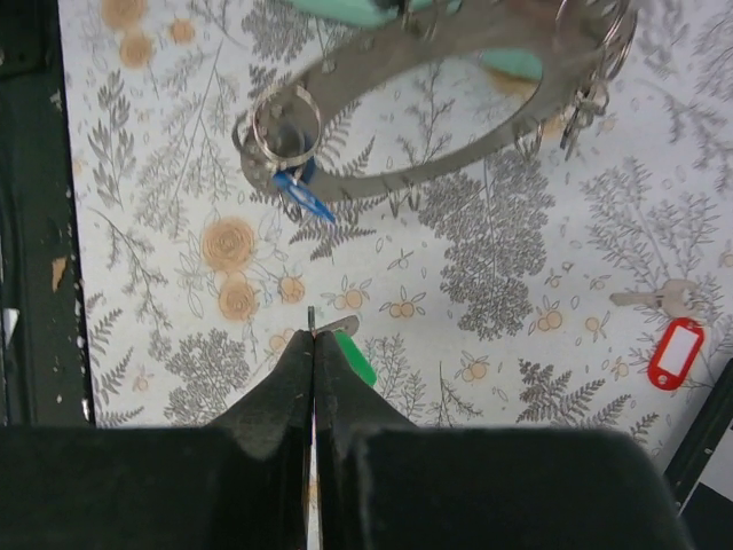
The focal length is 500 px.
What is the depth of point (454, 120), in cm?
35.0
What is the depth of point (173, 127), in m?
0.37
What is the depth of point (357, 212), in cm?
35.0
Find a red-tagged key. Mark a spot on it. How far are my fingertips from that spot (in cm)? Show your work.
Where the fingertips would meet: at (314, 341), depth ≈ 14.9 cm
Red-tagged key: at (676, 348), depth ≈ 31.3 cm
Forward = object depth − fingertip depth = 31.3 − 14.9 = 16.4 cm
Right of the fingertips ≈ 23.0 cm
Down from the fingertips ≈ 2.5 cm
Total distance = √(forward² + right² + down²) = √(16.4² + 23.0² + 2.5²) = 28.4 cm
